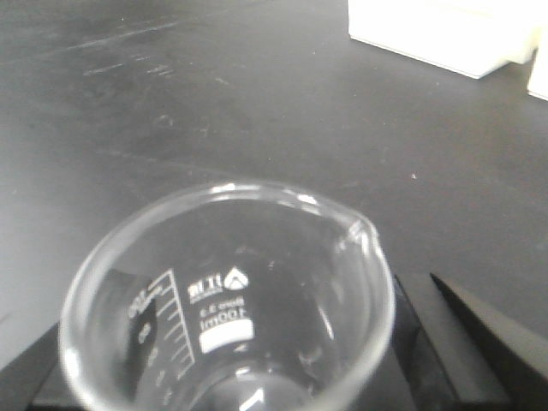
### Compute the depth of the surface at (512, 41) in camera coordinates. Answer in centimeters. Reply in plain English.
The estimated depth of the surface at (512, 41) from the camera is 28.6 cm.

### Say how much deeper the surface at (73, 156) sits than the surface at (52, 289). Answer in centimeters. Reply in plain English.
The extra depth of the surface at (73, 156) over the surface at (52, 289) is 7.8 cm.

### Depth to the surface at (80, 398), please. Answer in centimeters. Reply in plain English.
Relative to the camera, the surface at (80, 398) sits at a depth of 7.3 cm.

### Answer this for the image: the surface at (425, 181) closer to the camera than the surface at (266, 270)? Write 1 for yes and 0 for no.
0

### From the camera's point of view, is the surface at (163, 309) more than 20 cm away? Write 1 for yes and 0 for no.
0

